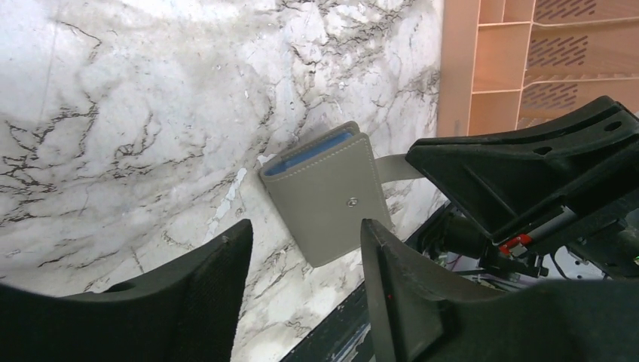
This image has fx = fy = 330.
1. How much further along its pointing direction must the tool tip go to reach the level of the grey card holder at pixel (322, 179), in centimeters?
6.1 cm
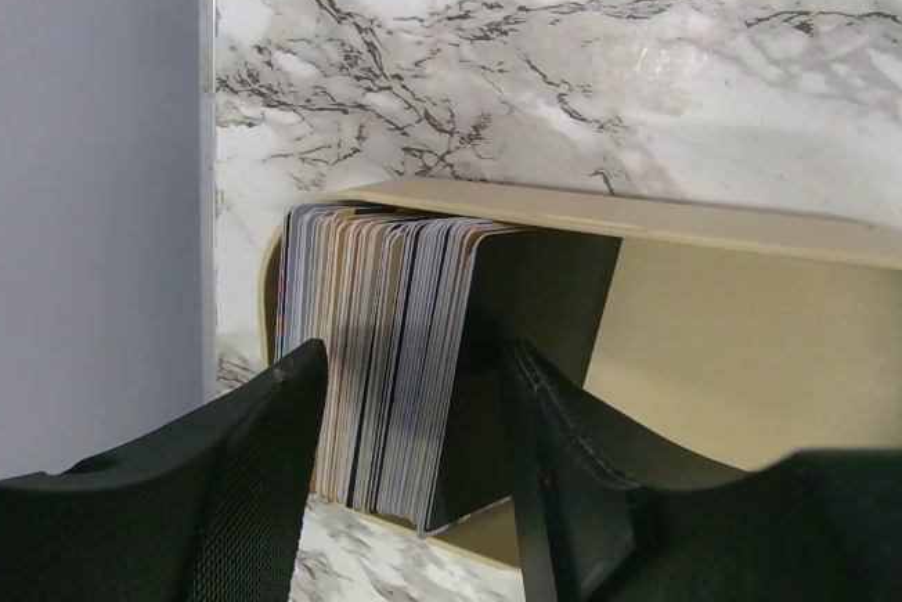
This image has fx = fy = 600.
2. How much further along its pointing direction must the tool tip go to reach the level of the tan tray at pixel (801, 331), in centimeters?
0.7 cm
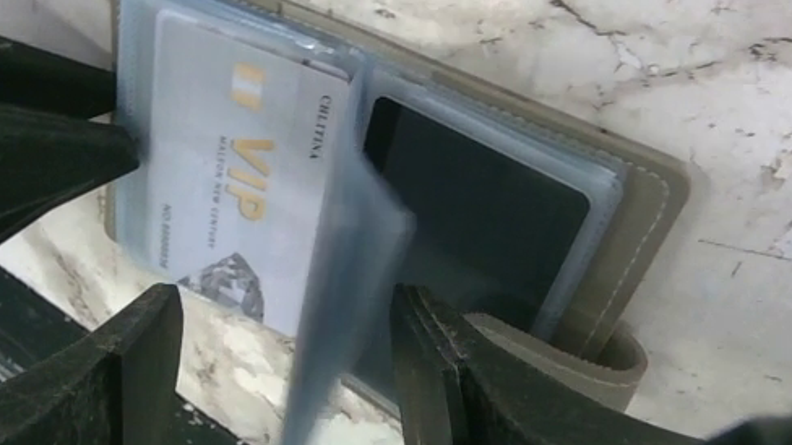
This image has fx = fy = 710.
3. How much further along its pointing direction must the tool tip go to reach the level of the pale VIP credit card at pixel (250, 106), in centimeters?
5.2 cm
